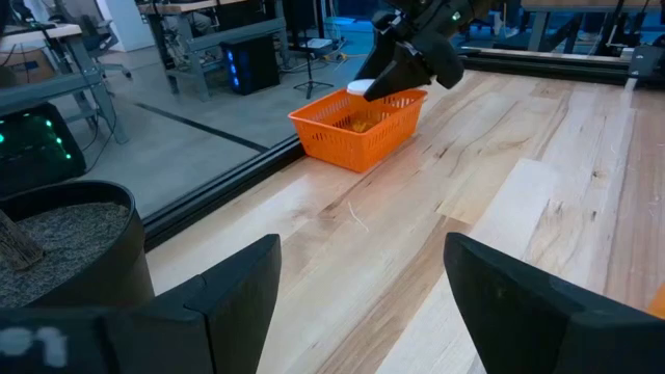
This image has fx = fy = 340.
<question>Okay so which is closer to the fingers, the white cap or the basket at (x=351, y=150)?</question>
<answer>the basket</answer>
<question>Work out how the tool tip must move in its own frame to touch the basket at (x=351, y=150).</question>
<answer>7 mm to the right, then 29 mm down, then 270 mm forward</answer>
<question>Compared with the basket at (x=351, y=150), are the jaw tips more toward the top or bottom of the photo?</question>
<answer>bottom</answer>
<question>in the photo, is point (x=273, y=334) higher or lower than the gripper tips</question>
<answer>lower</answer>
